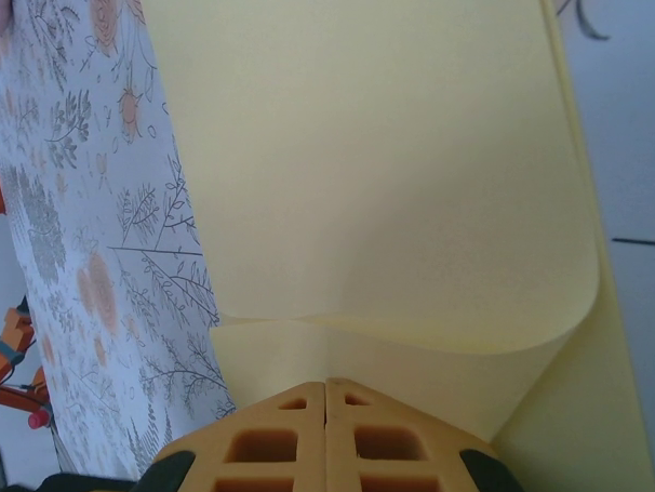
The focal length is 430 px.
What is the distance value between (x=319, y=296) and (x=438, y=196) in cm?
3.7

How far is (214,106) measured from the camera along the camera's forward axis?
0.108m

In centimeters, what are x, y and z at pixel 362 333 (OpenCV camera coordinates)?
(0.7, 1.7, 8.5)

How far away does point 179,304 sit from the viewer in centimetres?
15.3

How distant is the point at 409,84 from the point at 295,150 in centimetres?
3.0

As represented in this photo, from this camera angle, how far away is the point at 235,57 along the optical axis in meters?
0.098

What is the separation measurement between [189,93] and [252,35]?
0.107ft

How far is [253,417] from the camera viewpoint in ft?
0.243

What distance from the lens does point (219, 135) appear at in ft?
0.357

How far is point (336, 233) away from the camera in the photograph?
0.085m

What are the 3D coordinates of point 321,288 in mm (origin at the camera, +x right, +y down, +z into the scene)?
(-1, 9, 92)

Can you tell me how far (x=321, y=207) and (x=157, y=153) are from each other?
0.082m

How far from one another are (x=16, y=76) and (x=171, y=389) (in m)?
0.261

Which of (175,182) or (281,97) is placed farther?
(175,182)

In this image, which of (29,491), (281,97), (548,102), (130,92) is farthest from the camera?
(130,92)

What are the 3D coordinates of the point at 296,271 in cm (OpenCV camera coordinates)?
(-0.7, 0.6, 9.7)

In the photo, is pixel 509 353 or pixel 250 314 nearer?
pixel 509 353

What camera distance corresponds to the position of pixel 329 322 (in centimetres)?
9.2

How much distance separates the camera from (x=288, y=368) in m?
0.107

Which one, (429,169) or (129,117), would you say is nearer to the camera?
(429,169)

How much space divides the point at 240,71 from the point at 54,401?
0.554 metres

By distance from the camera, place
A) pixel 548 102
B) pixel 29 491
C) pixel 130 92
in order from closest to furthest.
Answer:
pixel 548 102 < pixel 29 491 < pixel 130 92

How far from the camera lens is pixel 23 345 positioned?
0.576m
